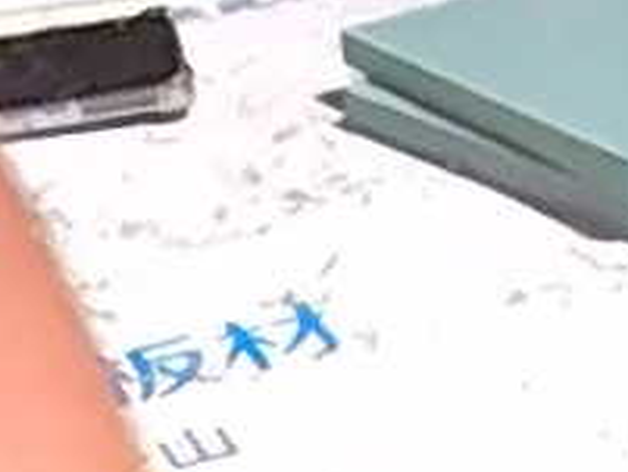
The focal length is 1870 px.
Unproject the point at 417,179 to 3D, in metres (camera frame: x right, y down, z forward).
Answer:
(0.030, -0.016, 0.547)

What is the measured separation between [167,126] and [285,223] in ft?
0.287

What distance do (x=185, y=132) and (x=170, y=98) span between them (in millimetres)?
14

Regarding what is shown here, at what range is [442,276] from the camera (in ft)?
1.605

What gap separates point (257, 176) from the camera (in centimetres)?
55.8

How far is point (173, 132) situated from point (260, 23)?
9.3 centimetres

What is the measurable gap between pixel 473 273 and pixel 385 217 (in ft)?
0.161

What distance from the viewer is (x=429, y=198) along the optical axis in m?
0.535

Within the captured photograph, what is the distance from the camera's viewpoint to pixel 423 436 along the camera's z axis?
16.92 inches

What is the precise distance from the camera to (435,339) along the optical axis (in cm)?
46.4

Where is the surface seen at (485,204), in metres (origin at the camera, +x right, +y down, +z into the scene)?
(0.048, -0.009, 0.526)

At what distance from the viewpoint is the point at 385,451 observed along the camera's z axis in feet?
1.393

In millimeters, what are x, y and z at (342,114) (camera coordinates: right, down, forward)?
(9, -38, 592)

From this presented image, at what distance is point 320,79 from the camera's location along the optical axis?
0.613 m

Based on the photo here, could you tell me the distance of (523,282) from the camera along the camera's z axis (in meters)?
0.480

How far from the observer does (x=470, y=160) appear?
54.0cm
